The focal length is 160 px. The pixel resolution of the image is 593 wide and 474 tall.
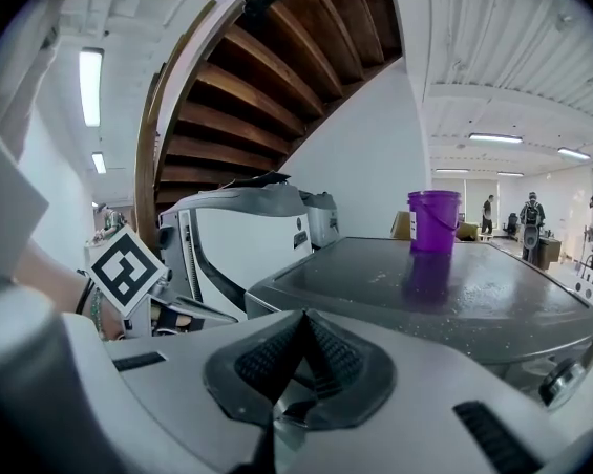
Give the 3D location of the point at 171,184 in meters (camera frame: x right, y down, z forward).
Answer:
(-1.147, -0.468, 1.220)

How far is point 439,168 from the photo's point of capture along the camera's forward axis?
3.738 m

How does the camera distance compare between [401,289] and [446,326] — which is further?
[401,289]

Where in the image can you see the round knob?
[560,382]

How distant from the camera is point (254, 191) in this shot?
19.84 inches

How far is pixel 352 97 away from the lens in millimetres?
1177

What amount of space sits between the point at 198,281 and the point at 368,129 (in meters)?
1.683

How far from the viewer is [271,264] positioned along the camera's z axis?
1.705 feet

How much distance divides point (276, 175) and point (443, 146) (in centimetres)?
453.7

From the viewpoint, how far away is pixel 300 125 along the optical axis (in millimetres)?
1419

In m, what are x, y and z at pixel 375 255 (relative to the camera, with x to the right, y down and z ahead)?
(0.215, 0.052, 0.401)

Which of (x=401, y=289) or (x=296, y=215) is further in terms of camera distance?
(x=296, y=215)

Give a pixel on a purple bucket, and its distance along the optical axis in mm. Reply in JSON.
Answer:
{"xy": [433, 220], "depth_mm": 334}

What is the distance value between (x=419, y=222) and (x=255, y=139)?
141.2cm

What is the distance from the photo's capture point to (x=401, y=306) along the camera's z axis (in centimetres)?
17.7

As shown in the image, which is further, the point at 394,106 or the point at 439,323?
the point at 394,106

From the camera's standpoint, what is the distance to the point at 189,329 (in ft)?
0.519

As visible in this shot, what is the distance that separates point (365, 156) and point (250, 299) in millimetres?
1507

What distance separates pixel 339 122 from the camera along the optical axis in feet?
4.303
